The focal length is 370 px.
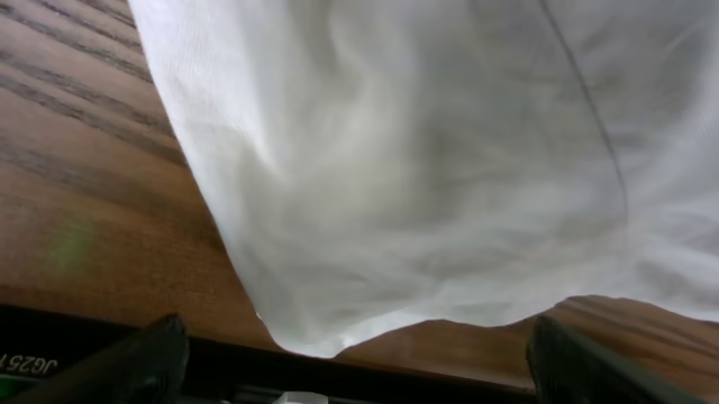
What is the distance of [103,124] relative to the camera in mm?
92

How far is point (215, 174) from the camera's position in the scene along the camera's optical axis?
10.1 centimetres

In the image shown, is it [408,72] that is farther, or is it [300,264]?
[300,264]

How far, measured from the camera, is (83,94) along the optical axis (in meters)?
0.086

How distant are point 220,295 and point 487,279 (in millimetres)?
111

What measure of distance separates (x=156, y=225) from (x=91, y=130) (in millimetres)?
38

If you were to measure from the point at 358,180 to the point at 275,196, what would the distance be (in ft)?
0.086

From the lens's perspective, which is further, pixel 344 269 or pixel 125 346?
pixel 344 269

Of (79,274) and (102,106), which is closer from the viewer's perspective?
(102,106)

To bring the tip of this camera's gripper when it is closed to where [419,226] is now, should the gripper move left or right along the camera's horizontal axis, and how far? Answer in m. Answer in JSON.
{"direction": "right", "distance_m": 0.021}

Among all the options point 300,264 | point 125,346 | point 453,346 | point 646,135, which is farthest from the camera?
point 453,346

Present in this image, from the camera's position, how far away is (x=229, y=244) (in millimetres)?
121

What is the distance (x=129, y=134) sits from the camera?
0.310 ft

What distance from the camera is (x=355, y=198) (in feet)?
0.370

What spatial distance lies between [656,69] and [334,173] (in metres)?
0.083

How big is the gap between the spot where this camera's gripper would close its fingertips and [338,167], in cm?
4.5

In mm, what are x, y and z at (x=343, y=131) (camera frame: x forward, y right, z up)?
(95, -4, 19)

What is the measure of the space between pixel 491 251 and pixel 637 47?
7.6 cm

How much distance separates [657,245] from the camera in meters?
0.133

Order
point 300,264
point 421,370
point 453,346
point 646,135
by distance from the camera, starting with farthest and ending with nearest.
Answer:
1. point 421,370
2. point 453,346
3. point 300,264
4. point 646,135

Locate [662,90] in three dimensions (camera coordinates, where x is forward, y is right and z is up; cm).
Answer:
(8.8, 7.4, 2.8)

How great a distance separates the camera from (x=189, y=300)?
158mm

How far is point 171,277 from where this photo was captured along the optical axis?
14.5cm

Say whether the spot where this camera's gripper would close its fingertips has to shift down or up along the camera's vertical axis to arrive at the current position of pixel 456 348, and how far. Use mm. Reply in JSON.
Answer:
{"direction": "down", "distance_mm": 48}

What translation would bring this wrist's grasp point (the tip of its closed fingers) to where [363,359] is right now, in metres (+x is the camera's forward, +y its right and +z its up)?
(0.116, 0.003, -0.057)

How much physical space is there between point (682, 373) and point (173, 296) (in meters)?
0.318

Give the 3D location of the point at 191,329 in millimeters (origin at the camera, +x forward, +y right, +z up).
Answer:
(179, -83, -63)
